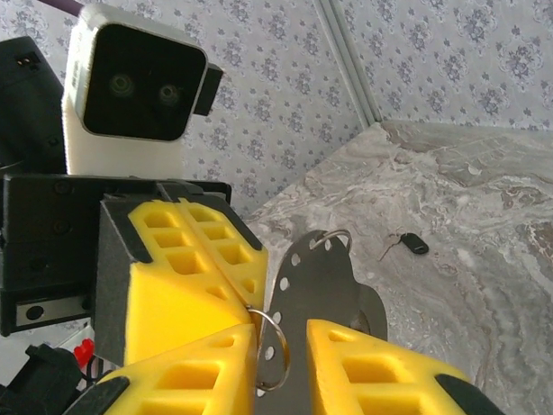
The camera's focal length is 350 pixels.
- Please compare point 6,5 and point 255,39 and say which is nearer to the camera.
[a] point 6,5 [b] point 255,39
- [a]
- How much further away from here is point 438,337 than point 142,53?
[a] 58 mm [b] 92 mm [c] 226 mm [d] 144 mm
- [c]
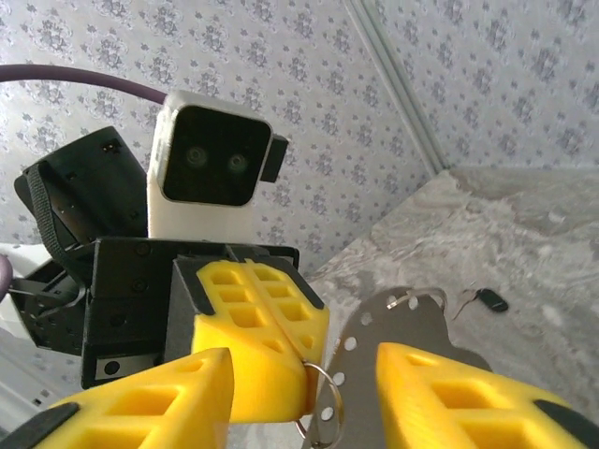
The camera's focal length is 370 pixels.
- Please compare point 286,214 and point 508,27 and say which is nearer to the camera.
[a] point 286,214 [b] point 508,27
- [b]
- How much further away from here is point 388,14 than point 107,170?
[a] 523 mm [b] 259 mm
- [a]
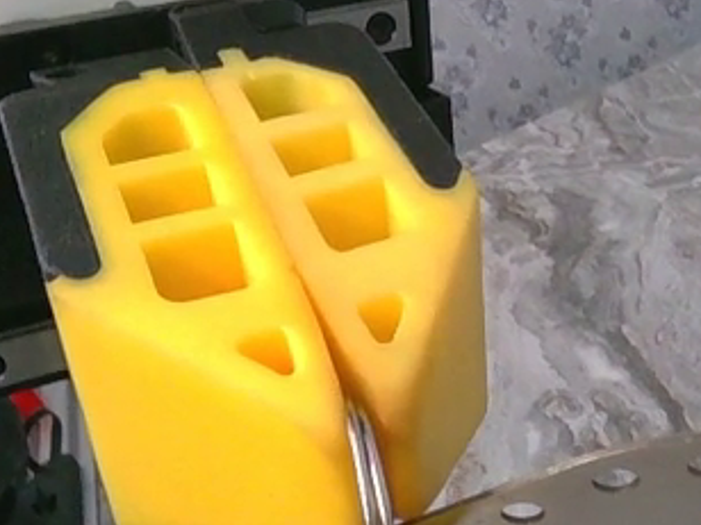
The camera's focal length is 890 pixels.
- Please compare point 397,335 and point 274,44 and say which is nearer to the camera.
[a] point 397,335 [b] point 274,44
- [a]
- How much further away from here is point 55,403 than point 372,285?
[a] 551 mm [b] 260 mm
- [a]
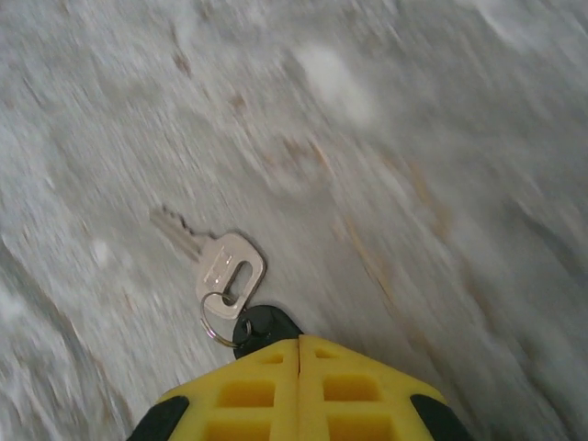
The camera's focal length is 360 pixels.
- Please compare point 182,360 and point 29,129 and say which is nearer to the camera.
[a] point 29,129 [b] point 182,360
- [b]
- How much further away from here is point 124,291 than point 347,54?
[a] 219 mm [b] 68 mm [c] 122 mm [d] 38 mm
- [d]
